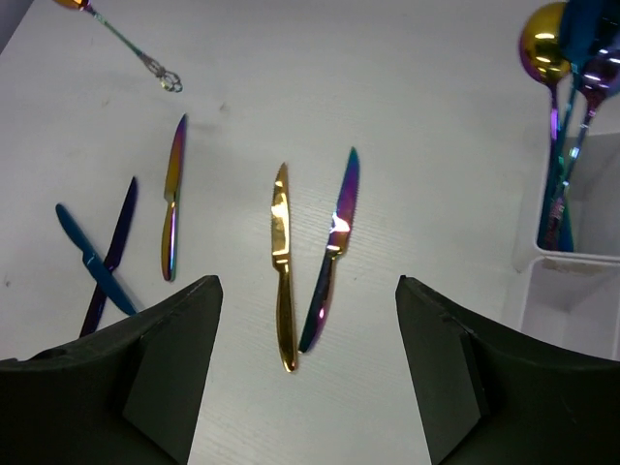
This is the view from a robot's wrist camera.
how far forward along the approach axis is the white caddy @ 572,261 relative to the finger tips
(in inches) About 2.7 inches
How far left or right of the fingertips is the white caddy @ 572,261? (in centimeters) Right by 17.5 centimeters
